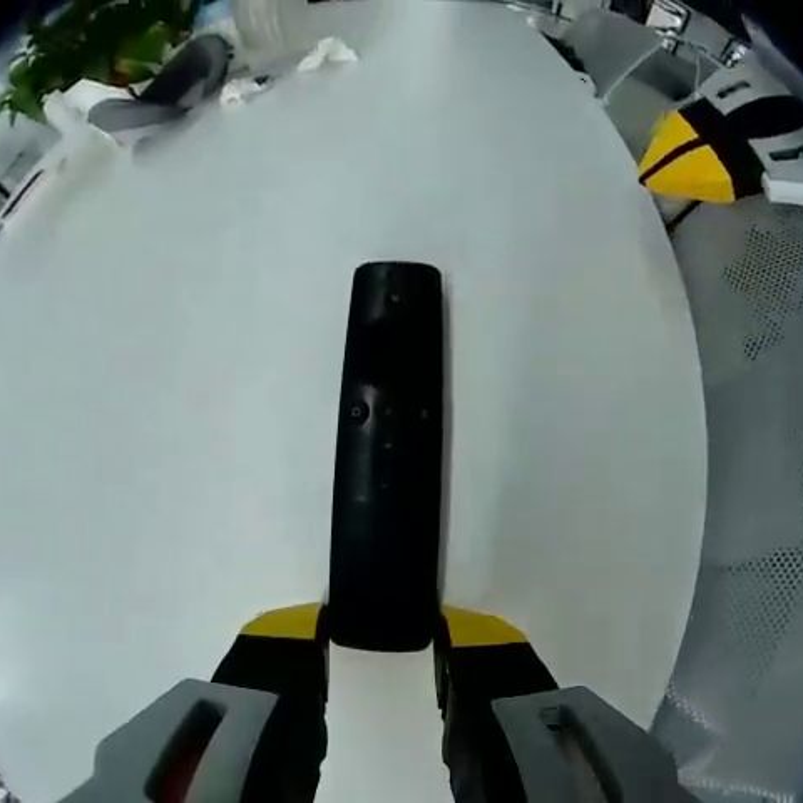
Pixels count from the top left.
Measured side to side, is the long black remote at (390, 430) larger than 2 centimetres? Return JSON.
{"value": true}
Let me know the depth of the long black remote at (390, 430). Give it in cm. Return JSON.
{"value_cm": 11.6}
